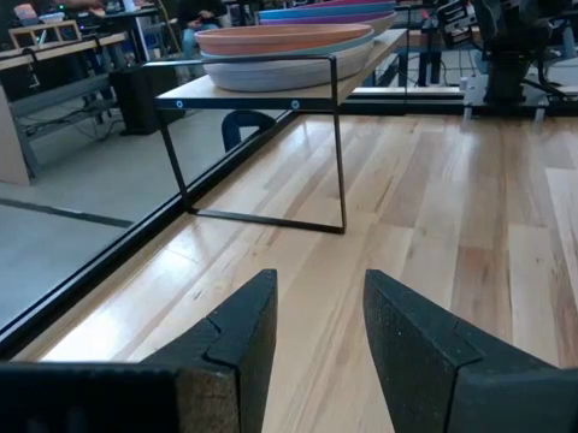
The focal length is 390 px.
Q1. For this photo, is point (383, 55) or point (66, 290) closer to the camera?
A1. Point (66, 290), I think.

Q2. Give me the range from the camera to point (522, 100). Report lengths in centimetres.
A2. 63.8 cm, roughly.

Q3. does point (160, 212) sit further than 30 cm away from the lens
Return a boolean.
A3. true

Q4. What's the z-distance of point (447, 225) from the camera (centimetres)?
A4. Point (447, 225) sits about 40.4 cm away.

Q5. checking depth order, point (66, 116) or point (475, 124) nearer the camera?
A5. Point (475, 124), I think.

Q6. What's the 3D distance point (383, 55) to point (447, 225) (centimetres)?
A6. My estimate is 23.7 cm.

